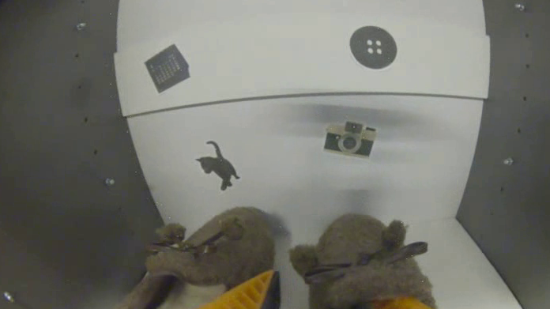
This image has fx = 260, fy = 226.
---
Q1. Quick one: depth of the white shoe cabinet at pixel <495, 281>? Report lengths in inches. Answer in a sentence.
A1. Looking through the camera, the white shoe cabinet at pixel <495, 281> is about 5.3 inches away.

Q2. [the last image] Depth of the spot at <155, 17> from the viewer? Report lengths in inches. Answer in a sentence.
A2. Seen from the camera, the spot at <155, 17> lies at a depth of 6.7 inches.

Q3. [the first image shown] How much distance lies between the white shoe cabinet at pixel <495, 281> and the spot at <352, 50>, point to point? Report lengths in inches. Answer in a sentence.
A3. Measured in 3D, the distance from the white shoe cabinet at pixel <495, 281> to the spot at <352, 50> is 10.5 inches.

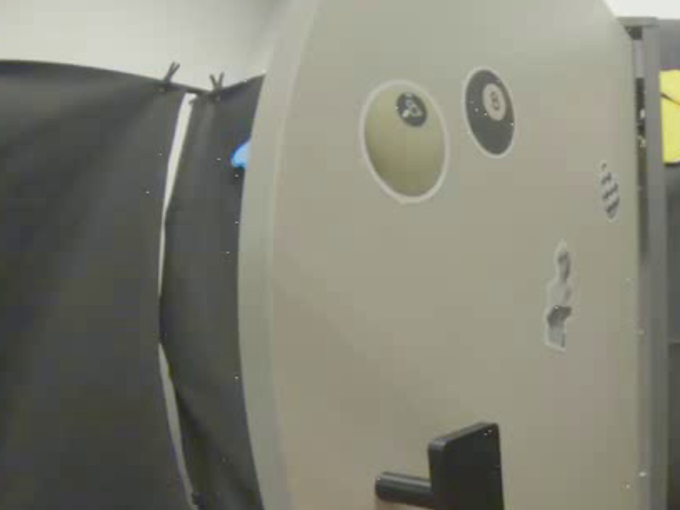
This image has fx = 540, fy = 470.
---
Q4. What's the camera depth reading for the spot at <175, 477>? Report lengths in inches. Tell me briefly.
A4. The depth of the spot at <175, 477> is 46.4 inches.

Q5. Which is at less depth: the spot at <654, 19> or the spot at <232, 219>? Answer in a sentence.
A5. Comparing how far the spot at <654, 19> and the spot at <232, 219> are from the camera, the nearer is the spot at <654, 19>.

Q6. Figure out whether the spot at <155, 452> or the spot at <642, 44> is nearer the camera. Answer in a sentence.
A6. Measured from the camera, the closer of the spot at <642, 44> and the spot at <155, 452> is the spot at <642, 44>.

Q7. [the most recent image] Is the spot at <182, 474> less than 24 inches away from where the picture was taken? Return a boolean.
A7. false

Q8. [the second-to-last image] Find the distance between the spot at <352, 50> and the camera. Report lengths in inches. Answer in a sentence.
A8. Relative to the camera, the spot at <352, 50> sits at a depth of 6.7 inches.

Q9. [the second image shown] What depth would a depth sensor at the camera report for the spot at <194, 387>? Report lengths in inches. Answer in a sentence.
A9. Measured from the camera, the spot at <194, 387> is 48.7 inches away.

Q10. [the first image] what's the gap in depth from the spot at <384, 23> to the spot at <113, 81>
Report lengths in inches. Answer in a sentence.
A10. Depth-wise, the spot at <113, 81> exceeds the spot at <384, 23> by 1.1 inches.

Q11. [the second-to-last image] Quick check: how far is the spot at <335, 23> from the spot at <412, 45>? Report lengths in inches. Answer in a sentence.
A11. In the real scene, the spot at <335, 23> and the spot at <412, 45> are separated by 2.5 inches, point to point.

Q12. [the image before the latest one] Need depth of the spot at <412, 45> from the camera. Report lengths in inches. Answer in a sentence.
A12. Seen from the camera, the spot at <412, 45> lies at a depth of 6.3 inches.

